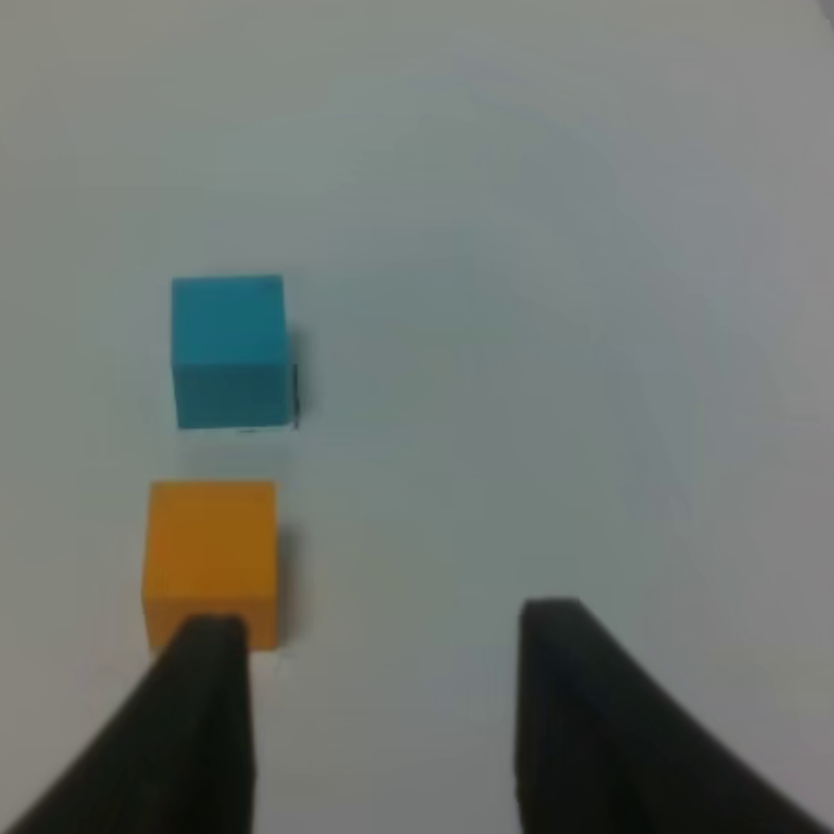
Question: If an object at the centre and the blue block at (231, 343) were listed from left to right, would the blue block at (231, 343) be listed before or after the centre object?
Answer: before

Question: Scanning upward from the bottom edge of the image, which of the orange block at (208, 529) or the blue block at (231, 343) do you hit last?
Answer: the blue block

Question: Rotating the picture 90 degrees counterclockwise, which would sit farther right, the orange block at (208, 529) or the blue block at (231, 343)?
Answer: the orange block

